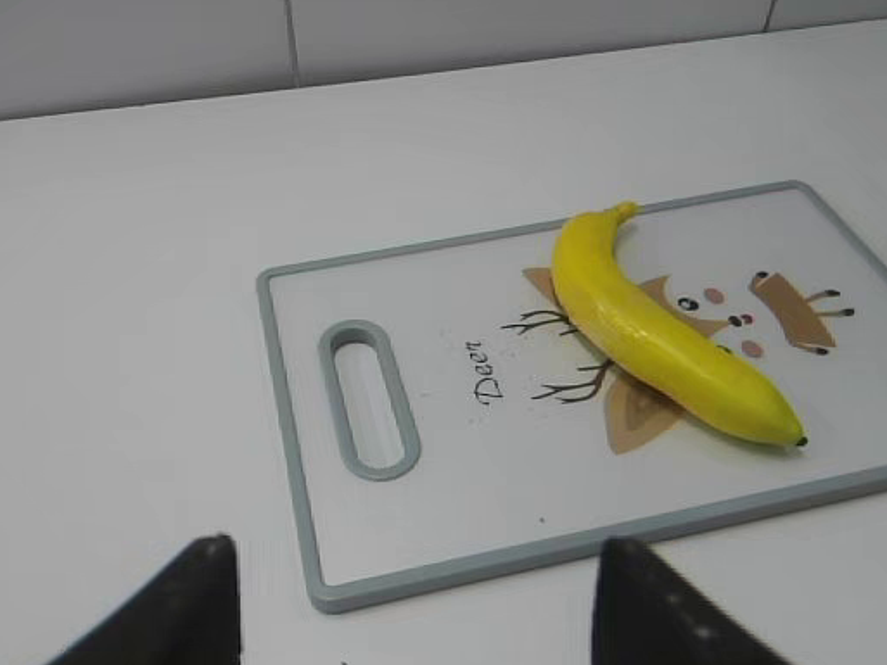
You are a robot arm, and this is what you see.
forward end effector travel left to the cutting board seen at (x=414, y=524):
25.0cm
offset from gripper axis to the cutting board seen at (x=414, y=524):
right by 0.2cm; down by 13.4cm
